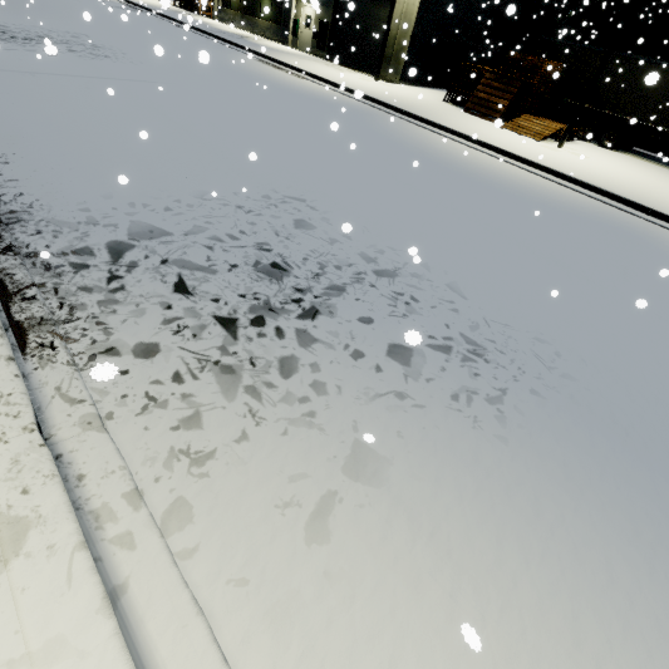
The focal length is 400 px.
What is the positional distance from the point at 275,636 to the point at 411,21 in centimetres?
2784

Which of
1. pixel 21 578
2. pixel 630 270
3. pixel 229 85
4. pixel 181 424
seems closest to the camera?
pixel 21 578

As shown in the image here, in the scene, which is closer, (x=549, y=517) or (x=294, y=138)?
(x=549, y=517)

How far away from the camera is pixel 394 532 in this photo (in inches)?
119

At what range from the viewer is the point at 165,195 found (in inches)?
270

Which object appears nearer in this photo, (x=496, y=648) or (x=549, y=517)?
(x=496, y=648)

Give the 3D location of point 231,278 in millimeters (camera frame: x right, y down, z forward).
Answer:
(-1365, -737, 5293)

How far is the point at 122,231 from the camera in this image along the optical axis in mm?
5648

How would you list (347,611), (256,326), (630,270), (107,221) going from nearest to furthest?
(347,611) < (256,326) < (107,221) < (630,270)

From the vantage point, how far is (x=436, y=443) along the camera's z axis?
3811 millimetres

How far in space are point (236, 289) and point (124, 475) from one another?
9.13 ft

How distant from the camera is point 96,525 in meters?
2.57

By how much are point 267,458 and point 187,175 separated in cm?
644

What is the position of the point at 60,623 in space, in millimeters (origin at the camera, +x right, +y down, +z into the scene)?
(-1400, 1475, 1971)

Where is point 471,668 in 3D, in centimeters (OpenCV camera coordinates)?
(85, 209, 246)

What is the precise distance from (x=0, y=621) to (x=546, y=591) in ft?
11.2

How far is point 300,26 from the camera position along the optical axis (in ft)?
94.5

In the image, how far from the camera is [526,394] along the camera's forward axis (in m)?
4.63

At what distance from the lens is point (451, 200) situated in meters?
9.79

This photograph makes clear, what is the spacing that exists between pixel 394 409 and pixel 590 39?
44.7 m

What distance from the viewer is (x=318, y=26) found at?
27.6 meters

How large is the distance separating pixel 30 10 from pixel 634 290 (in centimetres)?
2863

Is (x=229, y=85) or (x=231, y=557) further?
(x=229, y=85)
